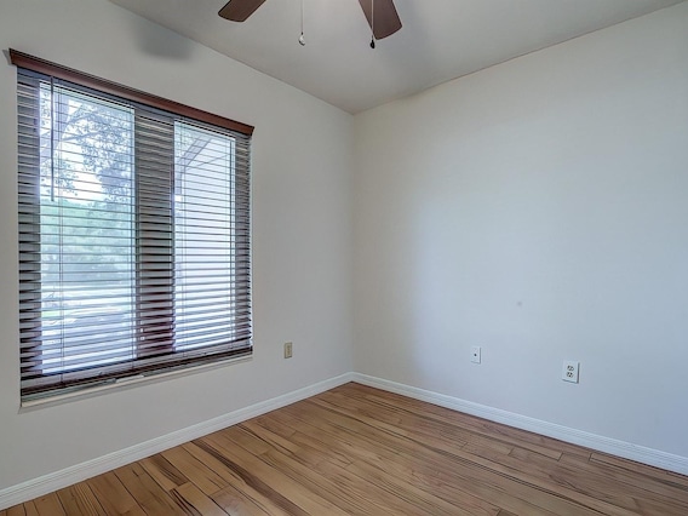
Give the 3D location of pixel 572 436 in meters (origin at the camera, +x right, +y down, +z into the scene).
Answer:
(1.36, 1.06, 2.06)

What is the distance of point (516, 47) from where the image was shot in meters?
2.15

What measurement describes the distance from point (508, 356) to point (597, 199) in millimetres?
1106

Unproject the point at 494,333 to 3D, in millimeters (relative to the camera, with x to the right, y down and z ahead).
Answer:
(1027, 514, 2368)

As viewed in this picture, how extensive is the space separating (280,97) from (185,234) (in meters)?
1.24

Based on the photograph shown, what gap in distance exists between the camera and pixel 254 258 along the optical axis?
2474 millimetres

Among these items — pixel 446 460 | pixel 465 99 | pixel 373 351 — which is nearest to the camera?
pixel 446 460

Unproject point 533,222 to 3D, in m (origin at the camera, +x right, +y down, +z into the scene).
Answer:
(1.20, -0.23, 2.20)

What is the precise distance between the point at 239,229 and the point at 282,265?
0.42m

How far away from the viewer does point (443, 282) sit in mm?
2622

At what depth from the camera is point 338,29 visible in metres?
2.02

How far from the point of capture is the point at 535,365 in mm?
2201

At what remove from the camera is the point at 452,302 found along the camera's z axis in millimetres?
2578

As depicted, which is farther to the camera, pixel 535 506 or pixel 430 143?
pixel 430 143

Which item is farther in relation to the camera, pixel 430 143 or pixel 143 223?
pixel 430 143

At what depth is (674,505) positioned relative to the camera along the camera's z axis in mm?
1531

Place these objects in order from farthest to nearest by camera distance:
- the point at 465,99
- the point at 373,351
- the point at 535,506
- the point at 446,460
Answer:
the point at 373,351
the point at 465,99
the point at 446,460
the point at 535,506

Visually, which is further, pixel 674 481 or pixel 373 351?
pixel 373 351

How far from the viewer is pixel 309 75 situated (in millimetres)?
2547

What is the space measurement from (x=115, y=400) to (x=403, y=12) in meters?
2.53

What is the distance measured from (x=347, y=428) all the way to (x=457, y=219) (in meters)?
1.62

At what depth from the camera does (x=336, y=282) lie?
3.07 m

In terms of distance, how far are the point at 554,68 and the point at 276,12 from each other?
5.46ft
